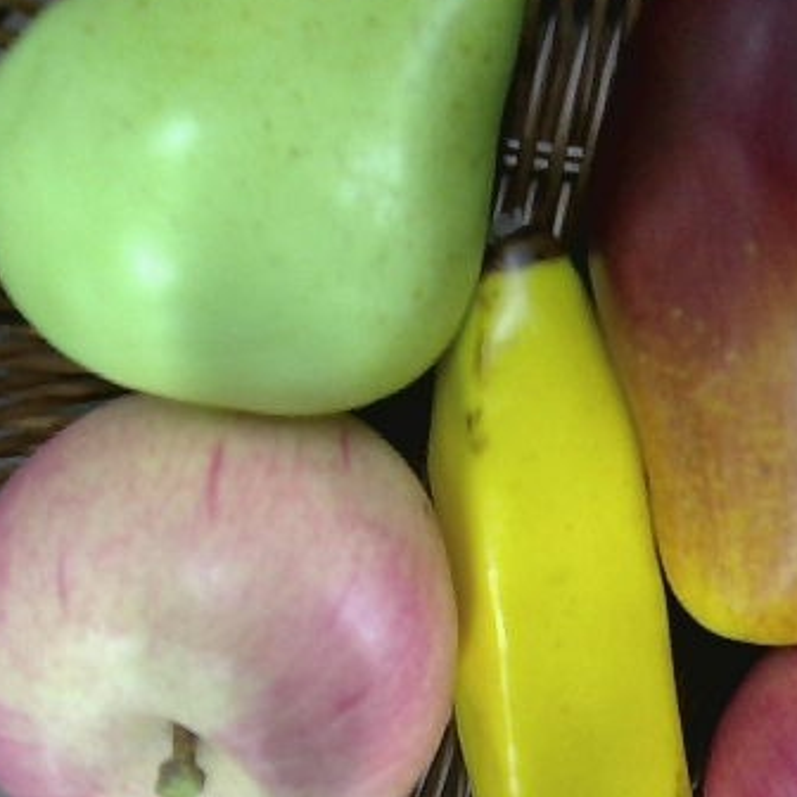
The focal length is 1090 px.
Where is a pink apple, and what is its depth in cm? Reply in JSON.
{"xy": [202, 636], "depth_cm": 13.8}
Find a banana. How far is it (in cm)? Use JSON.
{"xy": [565, 708], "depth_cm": 16.0}
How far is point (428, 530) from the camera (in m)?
0.158
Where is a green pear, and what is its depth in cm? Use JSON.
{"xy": [228, 150], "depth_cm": 12.9}
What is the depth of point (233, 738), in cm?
14.3
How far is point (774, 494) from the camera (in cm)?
14.6
